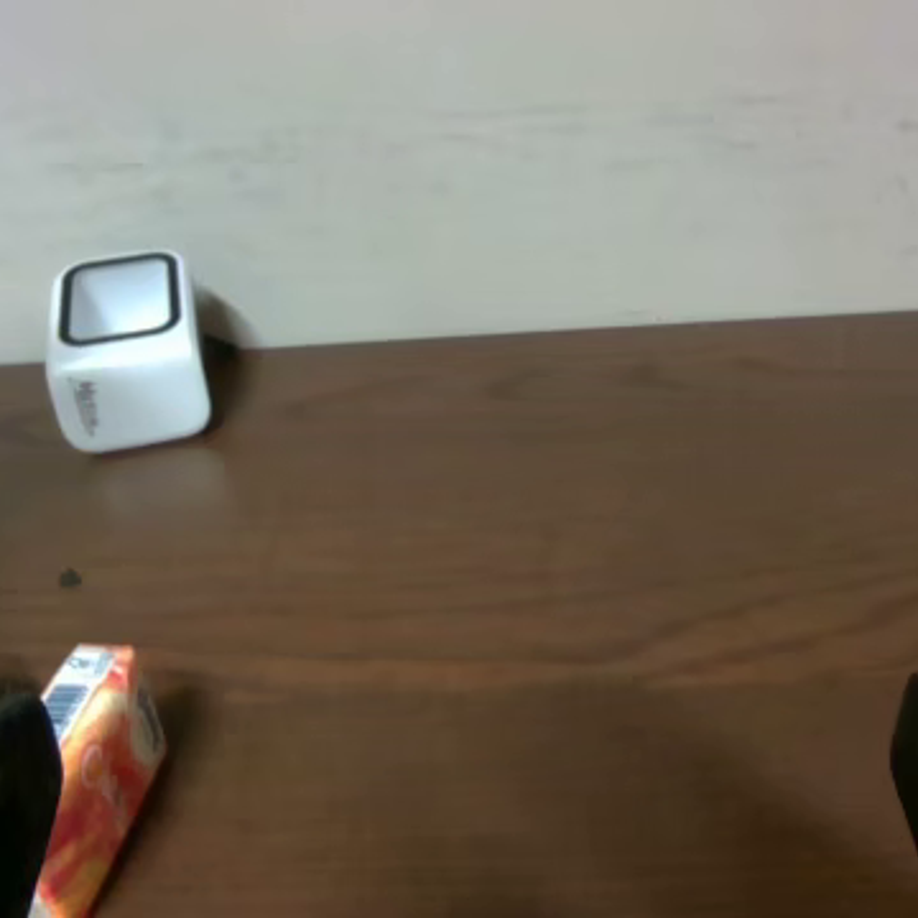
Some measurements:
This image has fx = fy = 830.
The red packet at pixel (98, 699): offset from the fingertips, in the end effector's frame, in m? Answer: left: 0.114, down: 0.104 and forward: 0.129
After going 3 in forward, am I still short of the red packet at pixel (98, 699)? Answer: Yep.
